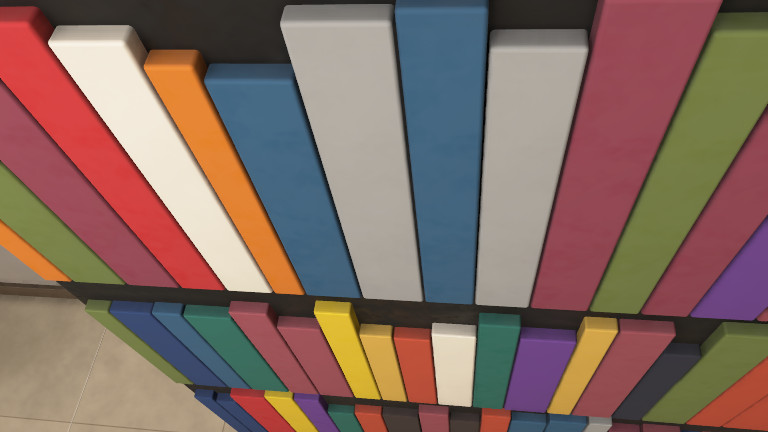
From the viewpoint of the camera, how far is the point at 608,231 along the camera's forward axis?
2.071 ft

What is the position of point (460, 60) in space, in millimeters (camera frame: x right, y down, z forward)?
(56, -114, 455)

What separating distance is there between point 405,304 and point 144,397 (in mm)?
1874

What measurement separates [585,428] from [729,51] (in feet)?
3.451

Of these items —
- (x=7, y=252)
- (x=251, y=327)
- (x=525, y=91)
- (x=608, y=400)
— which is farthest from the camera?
(x=7, y=252)

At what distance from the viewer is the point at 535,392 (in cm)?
111.4

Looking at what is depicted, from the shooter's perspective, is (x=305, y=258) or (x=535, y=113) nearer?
(x=535, y=113)

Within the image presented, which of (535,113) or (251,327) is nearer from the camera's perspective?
(535,113)

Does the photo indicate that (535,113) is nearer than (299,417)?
Yes

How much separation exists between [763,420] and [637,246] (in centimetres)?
70.4

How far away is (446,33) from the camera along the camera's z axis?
0.435 meters

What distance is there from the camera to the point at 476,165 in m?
0.561

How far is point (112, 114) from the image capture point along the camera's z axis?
554 millimetres

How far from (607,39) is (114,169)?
48.2cm

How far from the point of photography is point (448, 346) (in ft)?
3.157

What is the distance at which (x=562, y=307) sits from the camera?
31.38 inches

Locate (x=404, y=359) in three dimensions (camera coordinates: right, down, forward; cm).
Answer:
(3.4, 24.0, 103.7)

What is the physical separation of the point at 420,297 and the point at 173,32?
0.467 m

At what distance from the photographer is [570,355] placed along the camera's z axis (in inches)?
37.02

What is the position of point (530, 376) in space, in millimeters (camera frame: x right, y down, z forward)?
(247, 270, 1042)

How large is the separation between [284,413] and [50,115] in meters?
1.055

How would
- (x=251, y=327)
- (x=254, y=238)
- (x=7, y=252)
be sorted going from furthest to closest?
(x=7, y=252) → (x=251, y=327) → (x=254, y=238)

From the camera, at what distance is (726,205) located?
57.2 centimetres
